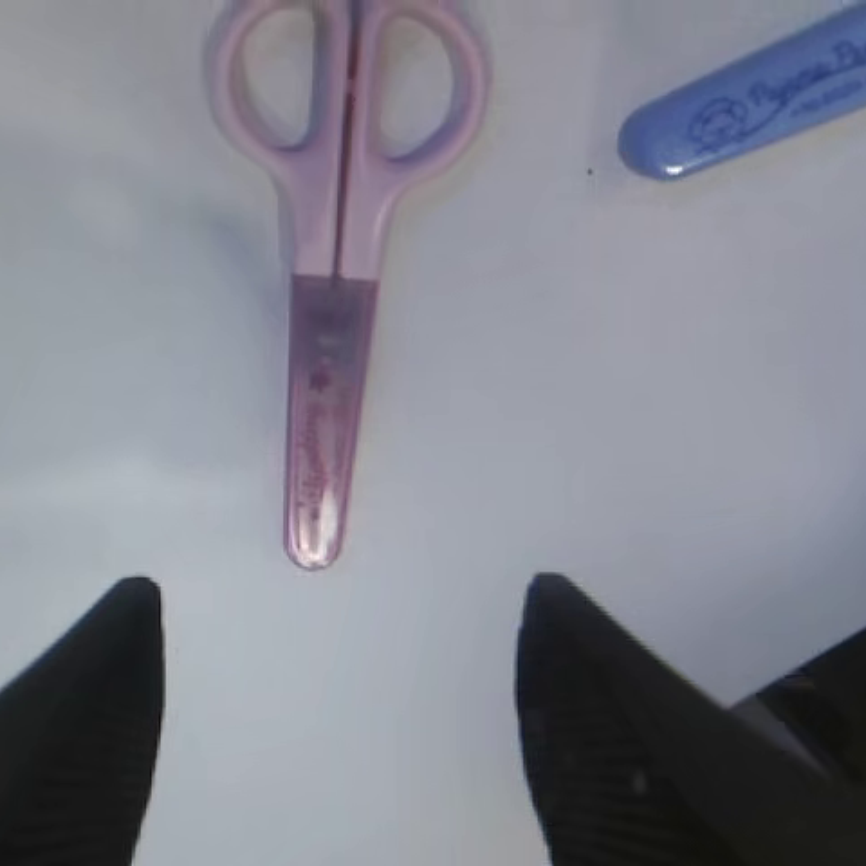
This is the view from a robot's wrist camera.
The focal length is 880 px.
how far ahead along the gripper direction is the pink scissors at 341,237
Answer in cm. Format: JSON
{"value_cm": 8.6}
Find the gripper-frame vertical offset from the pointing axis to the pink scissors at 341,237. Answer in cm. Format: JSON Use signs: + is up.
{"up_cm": 4.2}
